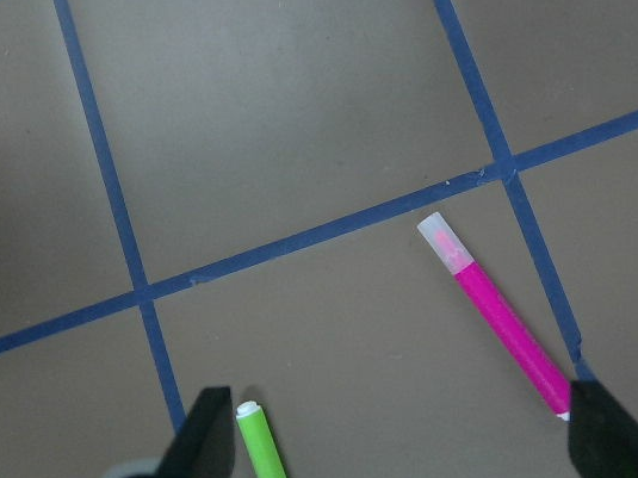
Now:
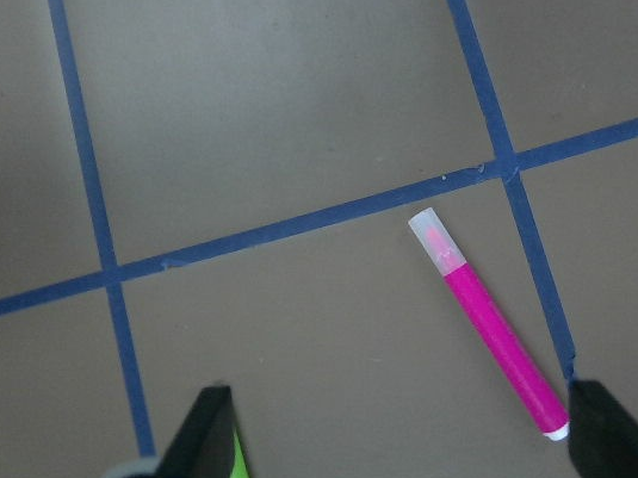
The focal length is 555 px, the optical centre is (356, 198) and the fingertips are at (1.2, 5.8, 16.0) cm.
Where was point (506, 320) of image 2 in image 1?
[514, 312]
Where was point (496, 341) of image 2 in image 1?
[507, 333]
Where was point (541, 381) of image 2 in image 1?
[550, 367]
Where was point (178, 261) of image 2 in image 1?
[205, 277]
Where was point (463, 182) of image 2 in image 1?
[465, 186]
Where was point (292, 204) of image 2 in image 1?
[307, 216]
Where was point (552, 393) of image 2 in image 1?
[562, 377]
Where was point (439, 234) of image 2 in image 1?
[447, 236]
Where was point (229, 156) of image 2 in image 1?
[245, 176]
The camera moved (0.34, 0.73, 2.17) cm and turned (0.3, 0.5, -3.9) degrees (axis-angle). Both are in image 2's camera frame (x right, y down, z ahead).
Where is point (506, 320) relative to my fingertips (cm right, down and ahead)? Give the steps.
Match in image 1: (514, 312)
Lens distortion: small
With the camera's turn undone = (514, 312) rotated by (-0.3, -0.5, 3.9) degrees = (501, 325)
Disparity in x = 501 - 506 = -5 px, too small to triangulate
Depth ≈ 29.5 cm
Right of the camera = (x - centre x) * depth / focal length = (506 - 356) * 29.5 / 555 = 8.0 cm
Down from the camera = (y - centre y) * depth / focal length = (320 - 198) * 29.5 / 555 = 6.5 cm
Offset = (right, down, depth) - fingertips = (8.0, 6.5, 29.5) - (1.2, 5.8, 16.0) = (6.8, 0.7, 13.5) cm
Would closing now pinch that exact spot? no
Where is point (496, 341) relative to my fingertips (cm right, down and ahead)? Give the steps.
Match in image 1: (507, 333)
Lens distortion: small
With the camera's turn undone = (507, 333) rotated by (-0.3, -0.5, 3.9) degrees = (492, 346)
Disparity in y = 346 - 341 = 5 px, too small to triangulate
Depth ≈ 28.5 cm
Right of the camera = (x - centre x) * depth / focal length = (496 - 356) * 28.5 / 555 = 7.2 cm
Down from the camera = (y - centre y) * depth / focal length = (341 - 198) * 28.5 / 555 = 7.3 cm
Offset = (right, down, depth) - fingertips = (7.2, 7.3, 28.5) - (1.2, 5.8, 16.0) = (6.0, 1.5, 12.5) cm
Would closing now pinch that exact spot? no
